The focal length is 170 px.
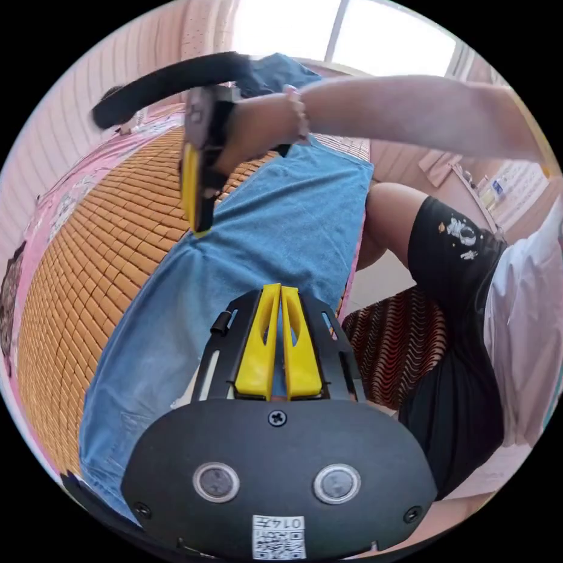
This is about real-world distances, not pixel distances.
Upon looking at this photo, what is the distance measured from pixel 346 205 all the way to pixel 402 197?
164 millimetres

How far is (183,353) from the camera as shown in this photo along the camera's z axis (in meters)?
0.177

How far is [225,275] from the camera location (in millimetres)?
241

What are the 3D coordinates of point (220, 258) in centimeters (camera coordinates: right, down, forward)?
(-9.5, -3.6, 25.2)

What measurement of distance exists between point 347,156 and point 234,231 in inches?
20.82

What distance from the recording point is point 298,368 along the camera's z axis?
0.067 m

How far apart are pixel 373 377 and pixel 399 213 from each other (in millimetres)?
443

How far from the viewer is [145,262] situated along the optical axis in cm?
25.0

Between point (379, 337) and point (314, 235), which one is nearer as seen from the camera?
point (314, 235)

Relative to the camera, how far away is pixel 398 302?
43.7 cm

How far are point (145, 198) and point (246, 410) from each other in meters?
0.504

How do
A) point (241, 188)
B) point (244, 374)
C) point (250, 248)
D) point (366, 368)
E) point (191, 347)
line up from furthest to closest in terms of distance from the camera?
1. point (366, 368)
2. point (241, 188)
3. point (250, 248)
4. point (191, 347)
5. point (244, 374)

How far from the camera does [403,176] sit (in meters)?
1.281

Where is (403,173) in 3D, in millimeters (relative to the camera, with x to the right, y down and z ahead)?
(1238, -1117, 1255)

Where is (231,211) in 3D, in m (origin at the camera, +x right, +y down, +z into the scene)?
(-0.095, -0.132, 0.297)

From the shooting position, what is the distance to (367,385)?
0.405m

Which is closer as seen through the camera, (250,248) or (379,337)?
(250,248)

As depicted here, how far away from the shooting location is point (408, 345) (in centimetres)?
32.8

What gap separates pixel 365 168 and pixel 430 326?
1.702 ft

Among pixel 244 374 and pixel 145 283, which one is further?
pixel 145 283

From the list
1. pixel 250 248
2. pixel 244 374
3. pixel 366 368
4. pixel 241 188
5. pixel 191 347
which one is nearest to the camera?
pixel 244 374

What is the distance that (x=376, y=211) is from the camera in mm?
396

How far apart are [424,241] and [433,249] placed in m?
0.028
